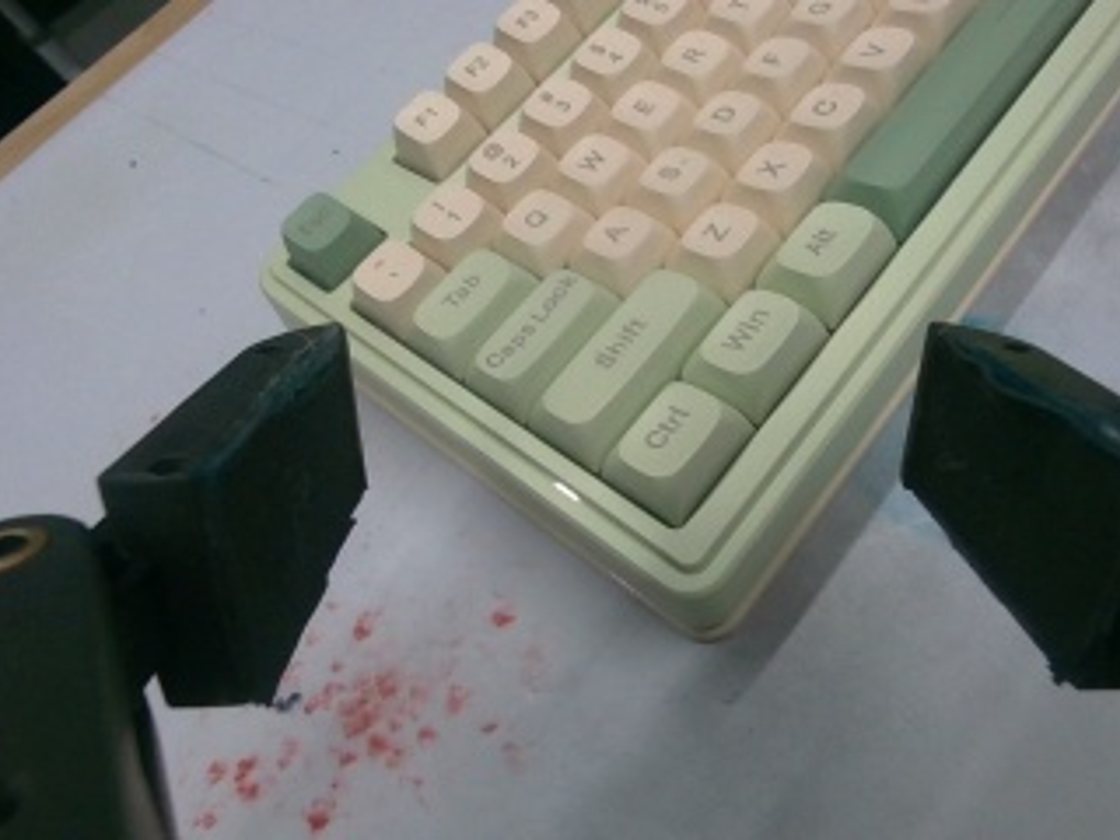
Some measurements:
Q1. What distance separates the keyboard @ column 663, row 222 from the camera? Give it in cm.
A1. 15.8cm from the camera.

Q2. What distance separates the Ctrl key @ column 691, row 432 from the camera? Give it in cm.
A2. 12.8cm from the camera.

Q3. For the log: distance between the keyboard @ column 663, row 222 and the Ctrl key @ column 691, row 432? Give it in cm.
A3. Roughly 5.2cm.

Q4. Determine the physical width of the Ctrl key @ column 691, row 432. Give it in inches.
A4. Looks like 0.9in.

